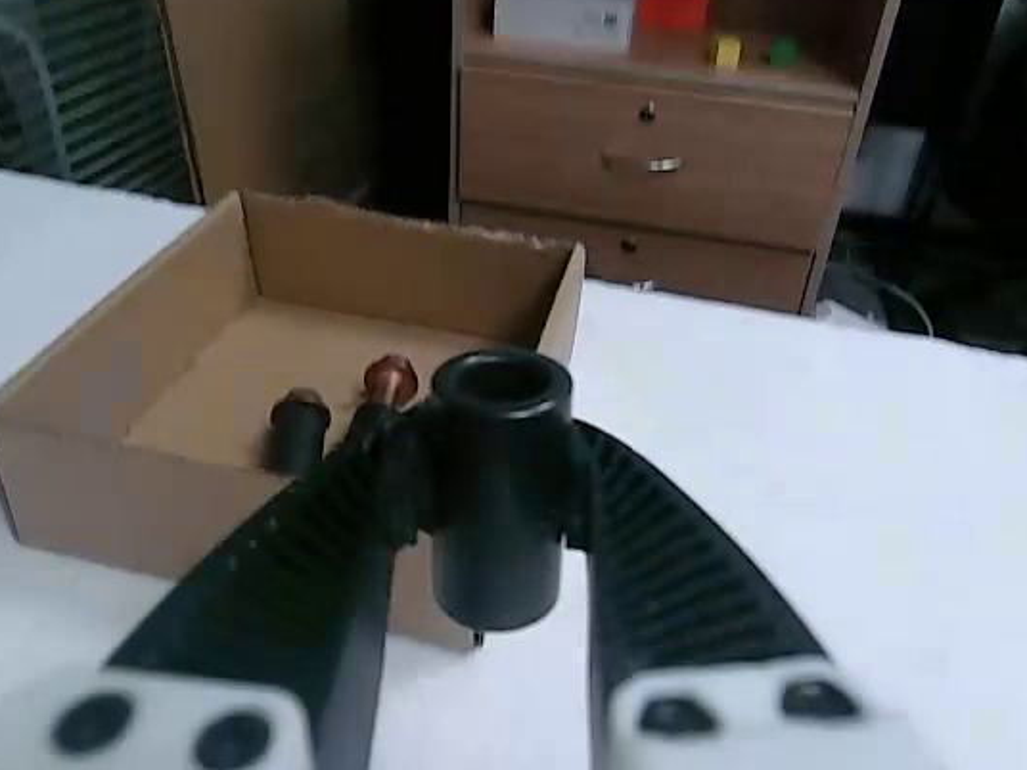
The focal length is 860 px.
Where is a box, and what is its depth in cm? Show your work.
Pixel: (89, 405)
Edges: (1, 498), (480, 232)
Size in pixels = √((480 - 1)² + (498 - 232)²) = 548 px
True size ≈ 18.6 cm
Depth = focal length · true size / size in pixels = 860 · 18.6 / 548 = 29.2 cm
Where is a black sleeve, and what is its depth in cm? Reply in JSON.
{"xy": [499, 512], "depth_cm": 12.0}
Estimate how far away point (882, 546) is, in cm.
29.0
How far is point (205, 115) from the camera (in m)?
1.122
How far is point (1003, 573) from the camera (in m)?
0.283
